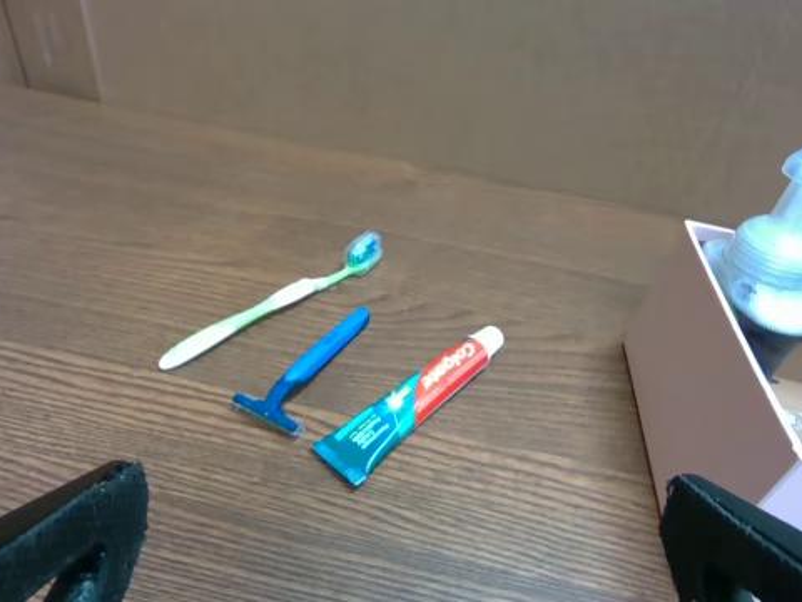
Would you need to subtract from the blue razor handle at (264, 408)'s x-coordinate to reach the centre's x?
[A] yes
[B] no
[B]
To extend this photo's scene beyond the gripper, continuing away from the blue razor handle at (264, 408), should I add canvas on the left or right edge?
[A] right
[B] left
[A]
